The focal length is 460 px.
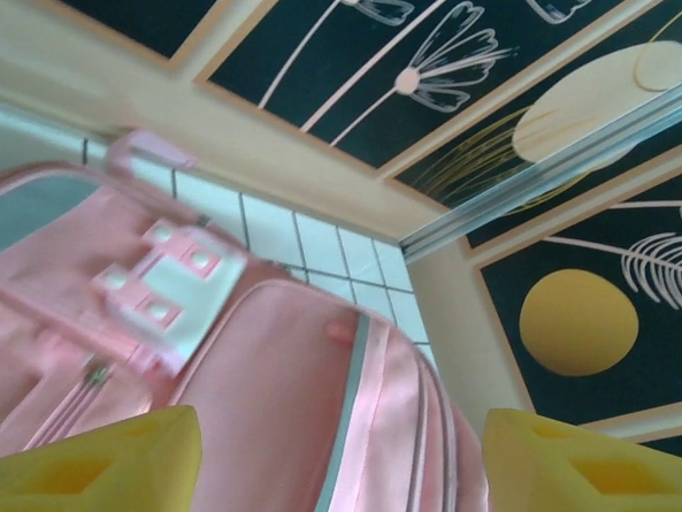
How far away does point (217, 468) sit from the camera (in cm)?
29.3

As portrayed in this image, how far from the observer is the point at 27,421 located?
9.02 inches

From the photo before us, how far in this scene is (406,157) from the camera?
697 millimetres

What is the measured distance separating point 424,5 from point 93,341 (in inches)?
16.87

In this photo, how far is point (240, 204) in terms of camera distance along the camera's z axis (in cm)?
60.6

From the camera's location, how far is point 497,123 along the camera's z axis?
2.209ft

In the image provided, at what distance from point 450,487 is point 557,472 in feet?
0.831

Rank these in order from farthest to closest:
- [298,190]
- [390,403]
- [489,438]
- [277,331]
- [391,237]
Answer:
[391,237]
[298,190]
[277,331]
[390,403]
[489,438]

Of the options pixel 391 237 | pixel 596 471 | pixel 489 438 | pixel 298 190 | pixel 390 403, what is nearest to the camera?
pixel 596 471

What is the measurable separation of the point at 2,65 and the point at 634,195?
84.5 centimetres

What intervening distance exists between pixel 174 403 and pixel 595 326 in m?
0.696

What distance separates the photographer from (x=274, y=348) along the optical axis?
34.1cm

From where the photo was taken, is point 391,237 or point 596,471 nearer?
point 596,471

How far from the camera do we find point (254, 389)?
1.058 feet

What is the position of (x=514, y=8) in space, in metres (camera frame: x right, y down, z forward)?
(0.186, -0.266, 0.491)

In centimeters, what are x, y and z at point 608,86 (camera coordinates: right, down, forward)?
(38.5, -24.3, 65.7)

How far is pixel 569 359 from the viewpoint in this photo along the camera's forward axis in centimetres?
75.5

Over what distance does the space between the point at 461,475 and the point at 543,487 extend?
0.838 ft

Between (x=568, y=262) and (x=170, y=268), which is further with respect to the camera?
(x=568, y=262)

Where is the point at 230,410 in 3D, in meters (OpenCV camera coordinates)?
(-0.076, 0.106, 0.308)

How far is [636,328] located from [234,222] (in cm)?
62.6

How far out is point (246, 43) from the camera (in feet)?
1.474

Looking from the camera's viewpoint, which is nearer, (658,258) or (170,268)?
(170,268)
